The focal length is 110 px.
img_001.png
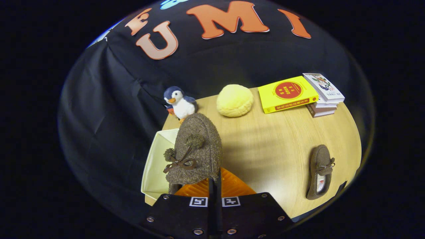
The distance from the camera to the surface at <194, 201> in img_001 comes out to 0.06 meters.
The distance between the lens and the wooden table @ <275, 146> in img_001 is 0.35 meters.
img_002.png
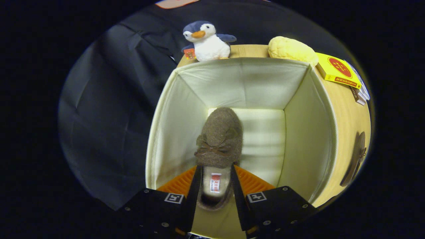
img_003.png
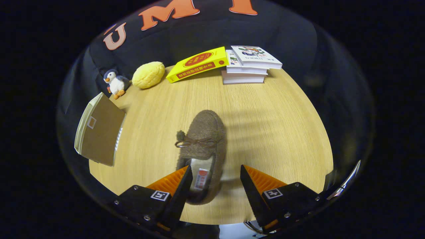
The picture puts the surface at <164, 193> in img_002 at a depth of 0.06 meters.
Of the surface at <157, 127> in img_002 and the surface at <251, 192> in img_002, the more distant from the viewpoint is the surface at <157, 127> in img_002.
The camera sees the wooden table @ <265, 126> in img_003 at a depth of 0.26 meters.
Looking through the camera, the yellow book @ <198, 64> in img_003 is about 0.33 meters away.
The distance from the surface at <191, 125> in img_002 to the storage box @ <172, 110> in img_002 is 0.06 meters.
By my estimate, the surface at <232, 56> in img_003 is 0.36 meters from the camera.
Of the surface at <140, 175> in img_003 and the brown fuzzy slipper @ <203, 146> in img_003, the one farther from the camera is the surface at <140, 175> in img_003.
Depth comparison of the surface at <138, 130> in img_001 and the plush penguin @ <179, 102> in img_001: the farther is the surface at <138, 130> in img_001.
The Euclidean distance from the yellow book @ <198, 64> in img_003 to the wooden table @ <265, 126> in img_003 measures 0.32 meters.
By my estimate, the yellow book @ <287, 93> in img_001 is 0.39 meters from the camera.
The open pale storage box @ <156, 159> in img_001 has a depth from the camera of 0.31 meters.
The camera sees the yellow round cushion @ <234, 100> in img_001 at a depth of 0.42 meters.
